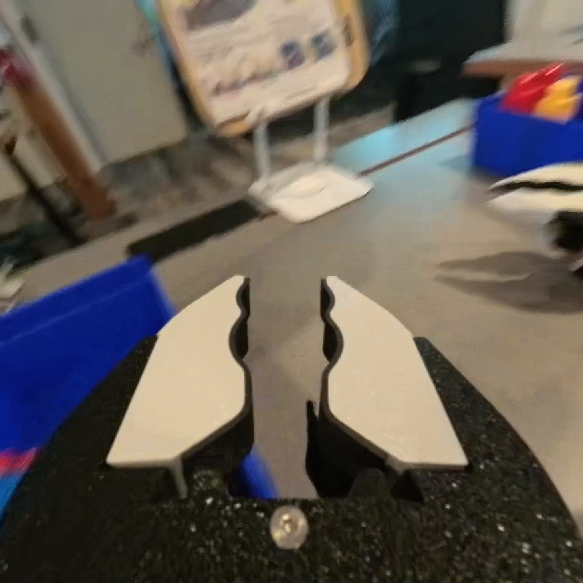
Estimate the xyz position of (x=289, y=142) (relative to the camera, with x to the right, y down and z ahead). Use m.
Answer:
(-0.025, -1.349, 2.980)

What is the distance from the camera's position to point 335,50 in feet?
1.841

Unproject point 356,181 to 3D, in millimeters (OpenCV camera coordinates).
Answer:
(124, -211, 634)

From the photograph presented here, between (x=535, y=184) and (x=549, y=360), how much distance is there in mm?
173

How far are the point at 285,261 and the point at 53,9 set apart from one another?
12.149 feet

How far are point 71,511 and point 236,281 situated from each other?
80mm

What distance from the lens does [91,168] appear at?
2.218 metres

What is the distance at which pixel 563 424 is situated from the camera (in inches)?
10.16

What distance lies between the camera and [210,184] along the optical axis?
2552mm

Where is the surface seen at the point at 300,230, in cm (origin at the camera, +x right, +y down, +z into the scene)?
(1.4, -10.0, 54.3)

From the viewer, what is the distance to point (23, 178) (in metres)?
1.619

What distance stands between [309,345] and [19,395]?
32.7cm

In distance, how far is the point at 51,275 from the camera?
0.560 meters

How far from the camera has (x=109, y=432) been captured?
0.066 m

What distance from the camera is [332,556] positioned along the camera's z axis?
45 millimetres

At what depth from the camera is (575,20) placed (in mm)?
3194

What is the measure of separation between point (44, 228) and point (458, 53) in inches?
110.84

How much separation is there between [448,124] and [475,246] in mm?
509
